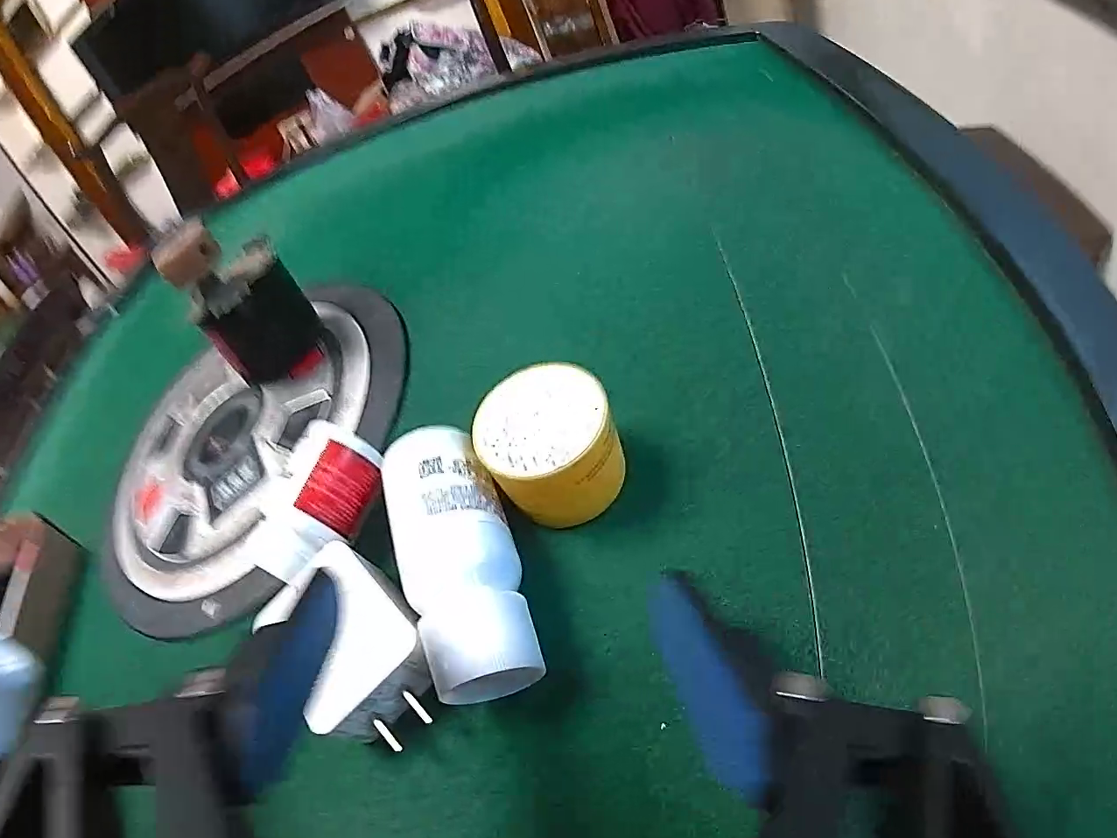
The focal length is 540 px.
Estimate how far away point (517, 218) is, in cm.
29.5
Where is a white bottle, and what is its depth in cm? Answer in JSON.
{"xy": [467, 555], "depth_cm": 14.4}
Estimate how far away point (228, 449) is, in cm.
26.6
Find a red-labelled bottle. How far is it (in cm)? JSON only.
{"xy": [335, 482], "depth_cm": 17.9}
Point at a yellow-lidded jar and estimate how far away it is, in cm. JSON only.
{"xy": [551, 455], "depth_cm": 15.0}
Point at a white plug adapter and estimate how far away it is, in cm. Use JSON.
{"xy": [356, 652], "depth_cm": 14.5}
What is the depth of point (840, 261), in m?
0.192
